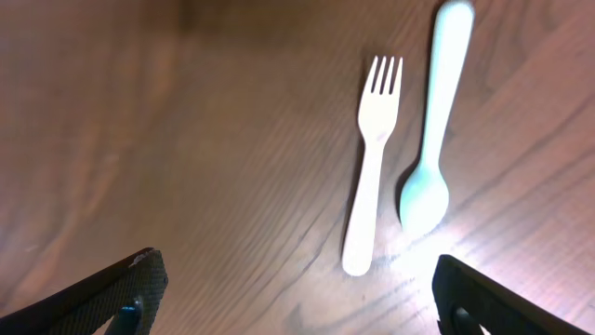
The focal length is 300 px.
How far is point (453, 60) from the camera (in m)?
0.19
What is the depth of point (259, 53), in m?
0.20
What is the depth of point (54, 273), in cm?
26.1
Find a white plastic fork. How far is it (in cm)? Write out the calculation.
Location: (378, 103)
Edges: (359, 274), (384, 58)
Size in pixels = √((384 - 359)² + (274 - 58)²) = 217 px
Actual size ≈ 16.1 cm
Distance from the camera = focal length · actual size / size in pixels = 300 · 16.1 / 217 = 22.3 cm
